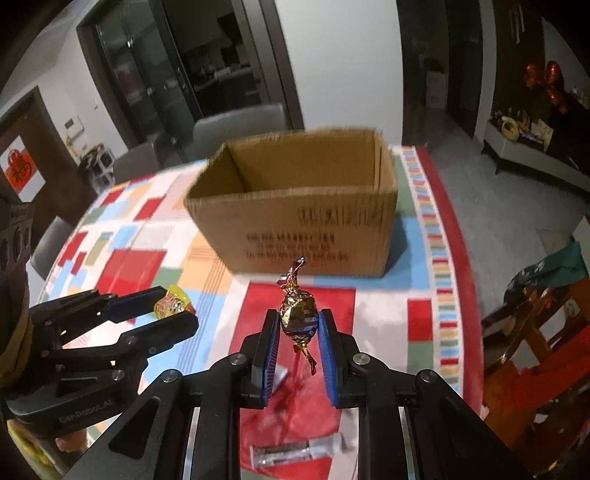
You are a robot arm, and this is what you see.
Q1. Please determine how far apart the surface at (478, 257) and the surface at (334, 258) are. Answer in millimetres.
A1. 1259 mm

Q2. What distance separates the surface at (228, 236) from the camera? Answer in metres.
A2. 0.274 m

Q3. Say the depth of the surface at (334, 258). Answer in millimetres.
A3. 274 mm

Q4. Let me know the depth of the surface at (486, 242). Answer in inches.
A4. 41.8 in

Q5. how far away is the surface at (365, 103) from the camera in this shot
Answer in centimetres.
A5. 103.6 cm

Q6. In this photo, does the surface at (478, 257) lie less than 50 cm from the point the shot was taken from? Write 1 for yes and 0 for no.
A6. 0

